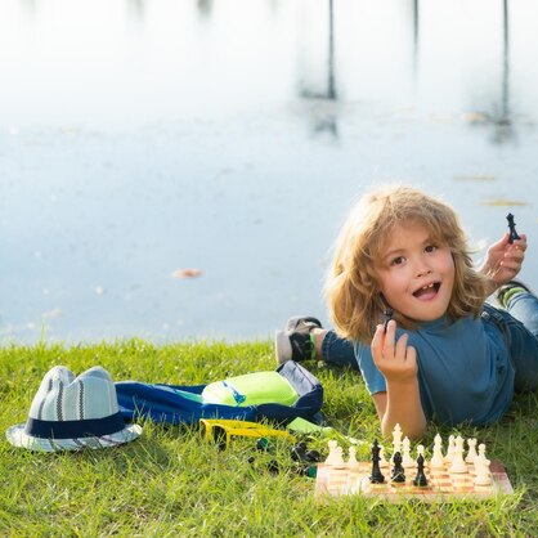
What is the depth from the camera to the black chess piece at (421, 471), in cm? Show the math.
Edge pixels: (420, 454), (420, 487)
Physical size across the line of sight: about 10.6 cm
Size in the image = 487 - 454 = 33 px
Focal length: about 1060 px
Depth = focal length * physical size / size in the image = 1060 * 10.6 / 33 = 340.5 cm
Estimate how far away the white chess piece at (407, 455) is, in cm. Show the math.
Edge pixels: (404, 437), (410, 468)
Physical size across the line of sight: about 10.4 cm
Size in the image = sqrt((410 - 404)^2 + (468 - 437)^2) = 32 px
Depth = focal length * physical size / size in the image = 1060 * 10.4 / 32 = 344.5 cm
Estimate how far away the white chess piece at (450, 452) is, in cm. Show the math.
Edge pixels: (453, 435), (448, 467)
Physical size across the line of sight: about 10.8 cm
Size in the image = sqrt((453 - 448)^2 + (467 - 435)^2) = 32 px
Depth = focal length * physical size / size in the image = 1060 * 10.8 / 32 = 357.8 cm
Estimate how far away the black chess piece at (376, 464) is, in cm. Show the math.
Edge pixels: (374, 439), (378, 484)
Physical size across the line of sight: about 14.6 cm
Size in the image = sqrt((378 - 374)^2 + (484 - 439)^2) = 45 px
Depth = focal length * physical size / size in the image = 1060 * 14.6 / 45 = 343.9 cm
